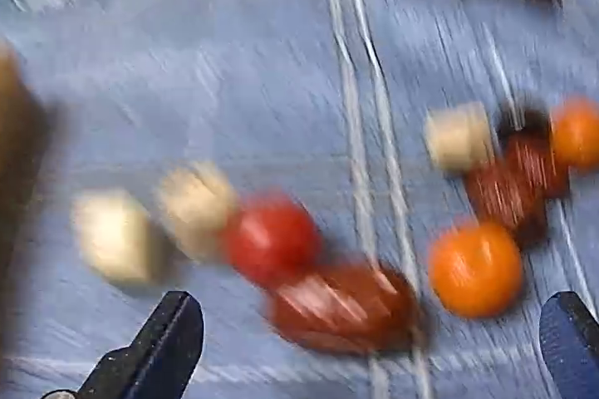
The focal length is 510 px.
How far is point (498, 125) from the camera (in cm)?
23.4
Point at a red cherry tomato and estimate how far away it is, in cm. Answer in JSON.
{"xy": [271, 243], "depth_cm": 16.8}
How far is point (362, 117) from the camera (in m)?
0.244
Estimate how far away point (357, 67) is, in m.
0.270
